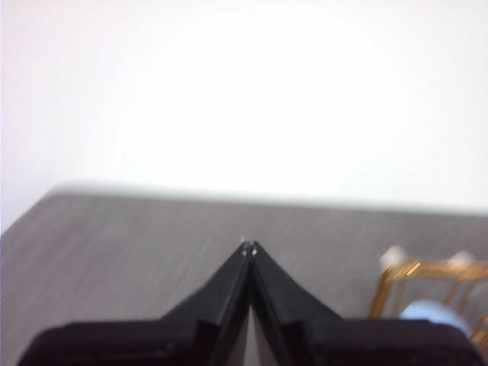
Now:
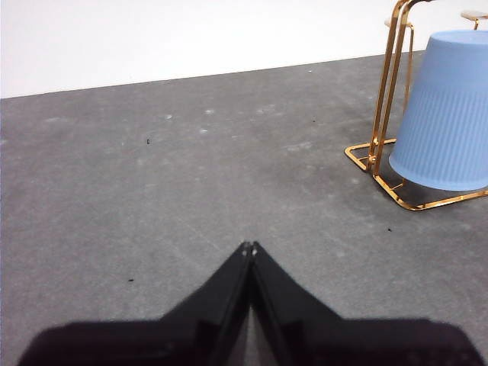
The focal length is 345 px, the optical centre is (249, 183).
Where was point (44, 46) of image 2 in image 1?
[123, 158]
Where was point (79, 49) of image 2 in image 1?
[150, 165]
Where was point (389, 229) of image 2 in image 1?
out of view
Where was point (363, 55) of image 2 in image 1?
[389, 204]
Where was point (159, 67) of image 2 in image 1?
[210, 186]
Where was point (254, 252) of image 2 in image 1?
on the gripper
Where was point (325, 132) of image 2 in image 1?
[331, 301]
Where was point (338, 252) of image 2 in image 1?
out of view
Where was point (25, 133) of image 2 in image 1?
[92, 238]
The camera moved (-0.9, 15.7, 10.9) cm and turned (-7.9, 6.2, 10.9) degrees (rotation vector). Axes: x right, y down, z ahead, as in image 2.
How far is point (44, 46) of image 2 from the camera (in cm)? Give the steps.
Match in image 1: (123, 158)
Lens distortion: small
Without the rotation = (123, 158) rotated by (7.9, -6.2, -10.9) degrees = (69, 137)
Disparity in y = 137 - 46 = 91 px
Pixels from centre = 137 - 183 = -46 px
Depth = (focal length * move down - pixels from centre * move ahead) / disparity = (345 * 15.7 - (-46) * 10.9) / 91 = (5416.5 - (-501.4)) / 91 = 5917.9 / 91 = 65.0 cm
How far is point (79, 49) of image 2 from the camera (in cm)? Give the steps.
Match in image 1: (150, 165)
Lens distortion: small
Without the rotation = (150, 165) rotated by (7.9, -6.2, -10.9) degrees = (100, 139)
Disparity in y = 139 - 49 = 90 px
Pixels from centre = 139 - 183 = -44 px
Depth = (focal length * move down - pixels from centre * move ahead) / disparity = (345 * 15.7 - (-44) * 10.9) / 90 = (5416.5 - (-479.6)) / 90 = 5896.1 / 90 = 65.5 cm
